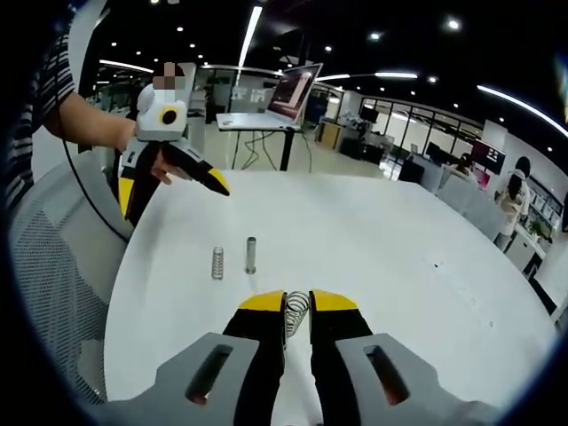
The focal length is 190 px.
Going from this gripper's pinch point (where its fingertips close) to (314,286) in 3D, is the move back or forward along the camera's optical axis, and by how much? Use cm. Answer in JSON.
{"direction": "forward", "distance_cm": 12.5}

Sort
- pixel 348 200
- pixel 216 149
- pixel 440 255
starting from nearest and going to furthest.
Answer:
pixel 440 255
pixel 348 200
pixel 216 149

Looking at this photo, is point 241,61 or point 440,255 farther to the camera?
point 241,61

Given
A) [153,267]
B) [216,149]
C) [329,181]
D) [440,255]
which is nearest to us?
[153,267]

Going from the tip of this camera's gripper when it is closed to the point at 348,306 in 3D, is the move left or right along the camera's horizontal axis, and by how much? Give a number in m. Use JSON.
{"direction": "right", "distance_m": 0.024}

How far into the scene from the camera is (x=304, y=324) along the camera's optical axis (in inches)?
7.63

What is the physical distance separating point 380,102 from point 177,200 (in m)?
6.338

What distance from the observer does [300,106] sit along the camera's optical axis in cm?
55.4

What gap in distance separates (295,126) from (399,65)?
4.825 metres

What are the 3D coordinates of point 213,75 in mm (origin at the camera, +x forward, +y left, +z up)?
(4072, 2277, 3896)

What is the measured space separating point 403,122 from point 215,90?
18.342 ft

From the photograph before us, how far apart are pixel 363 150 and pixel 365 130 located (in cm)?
56.7

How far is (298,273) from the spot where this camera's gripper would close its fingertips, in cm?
14.4

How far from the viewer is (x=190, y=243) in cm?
27.1

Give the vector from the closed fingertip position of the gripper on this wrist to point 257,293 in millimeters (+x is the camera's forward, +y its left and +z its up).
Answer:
(98, 48, -45)

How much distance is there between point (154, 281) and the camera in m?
0.191

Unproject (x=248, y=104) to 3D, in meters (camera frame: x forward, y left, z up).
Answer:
(4.668, 1.257, 3.030)

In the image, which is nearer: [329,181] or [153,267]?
[153,267]

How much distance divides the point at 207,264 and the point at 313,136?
5531 mm

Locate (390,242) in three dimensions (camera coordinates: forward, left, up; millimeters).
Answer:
(375, -220, -72)

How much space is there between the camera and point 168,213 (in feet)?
1.056

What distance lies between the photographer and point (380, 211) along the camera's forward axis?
1.658ft

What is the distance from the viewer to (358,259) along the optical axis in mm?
314

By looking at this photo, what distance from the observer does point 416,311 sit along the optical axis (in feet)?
0.710

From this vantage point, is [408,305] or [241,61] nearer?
[408,305]

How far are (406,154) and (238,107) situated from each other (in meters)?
4.971

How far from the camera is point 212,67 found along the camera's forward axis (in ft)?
12.861
